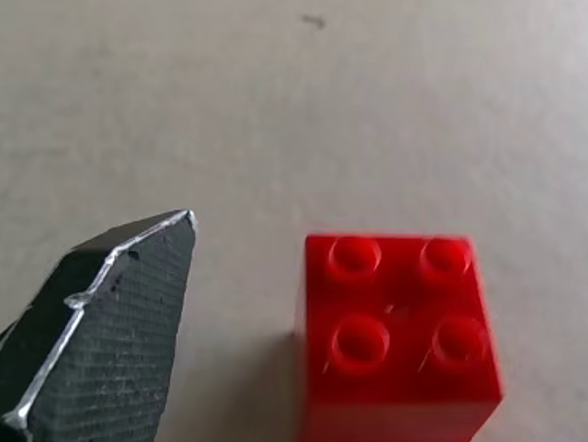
**Question:** I want to know how far the red cube at (394,350) is from the camera. No need to be exact.
**Answer:** 0.10 metres.

**Question:** am i right that the surface at (515,162) is further from camera than the surface at (353,7)
Reply YES or NO.
**Answer:** NO.

**Question:** Check which of the surface at (466,412) and the surface at (77,5) is farther from the camera.
**Answer:** The surface at (77,5).

**Question:** What is the true 3D distance from the surface at (46,139) to the red cube at (394,350)? No need to be exact.
**Answer:** 0.11 metres.

**Question:** Find the distance between the surface at (77,5) and the surface at (439,266). No need to be exact.
**Answer:** 0.15 metres.

**Question:** Guess how far the surface at (477,21) is from the lens. No need to be exact.
**Answer:** 0.21 metres.

**Question:** In three-dimensional space, how far apart are the surface at (353,7) and the surface at (515,162)? No need to be exact.
**Answer:** 0.08 metres.

**Question:** How far away from the viewer does the surface at (46,139) sit? No need to be exact.
**Answer:** 0.17 metres.

